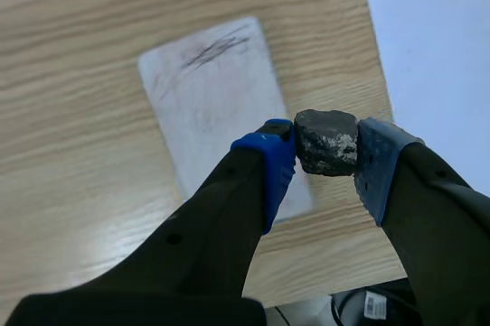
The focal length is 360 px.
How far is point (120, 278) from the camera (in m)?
0.066
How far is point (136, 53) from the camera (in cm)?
17.6
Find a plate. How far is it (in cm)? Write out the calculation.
Location: (217, 101)
Edge pixels: (159, 126), (279, 86)
Span in the image = sqrt((279 - 159)^2 + (126 - 86)^2) = 126 px
Actual span: about 6.2 cm
Distance from the camera = focal length * actual span / span in the image = 360 * 6.2 / 126 = 17.7 cm
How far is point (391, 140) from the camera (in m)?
0.114
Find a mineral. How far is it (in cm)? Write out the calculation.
Location: (327, 142)
Edge pixels: (324, 175), (326, 111)
Span in the image = sqrt((326 - 324)^2 + (175 - 111)^2) = 64 px
Actual span: about 2.5 cm
Distance from the camera = focal length * actual span / span in the image = 360 * 2.5 / 64 = 14.1 cm
